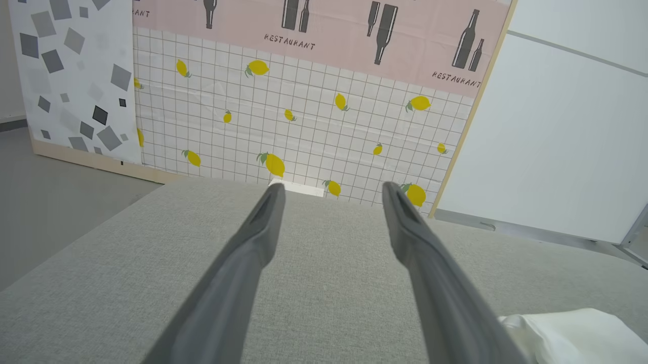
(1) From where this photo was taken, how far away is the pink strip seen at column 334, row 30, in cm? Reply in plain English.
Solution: The camera is 82.0 cm from the pink strip seen at column 334, row 30.
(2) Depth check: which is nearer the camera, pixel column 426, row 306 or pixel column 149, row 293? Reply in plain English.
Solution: The closer one is pixel column 426, row 306.
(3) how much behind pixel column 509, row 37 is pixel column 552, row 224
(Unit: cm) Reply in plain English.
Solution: 27.7 cm.
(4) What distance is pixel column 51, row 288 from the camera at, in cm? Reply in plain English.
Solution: That's 23.5 cm.
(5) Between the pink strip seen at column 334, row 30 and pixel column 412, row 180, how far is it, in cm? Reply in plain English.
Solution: The distance is about 62.5 cm.
